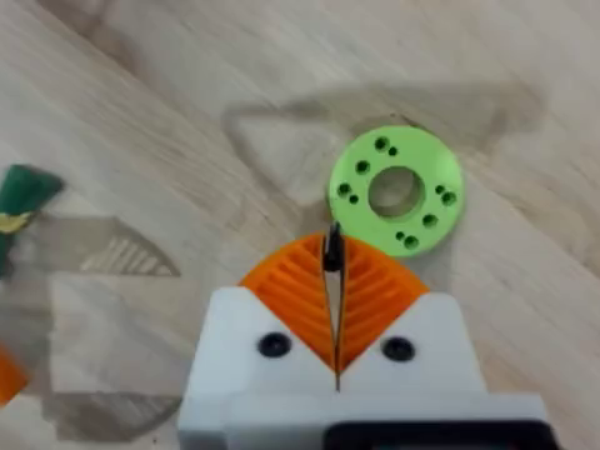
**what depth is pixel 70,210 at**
approx. 33.4 centimetres

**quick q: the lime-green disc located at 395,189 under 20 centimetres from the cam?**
no

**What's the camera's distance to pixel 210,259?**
approx. 33.6 centimetres

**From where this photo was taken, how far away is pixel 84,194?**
approx. 33.0 centimetres

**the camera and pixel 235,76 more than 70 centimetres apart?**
no

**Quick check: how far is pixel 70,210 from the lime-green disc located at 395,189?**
approx. 23.0 centimetres

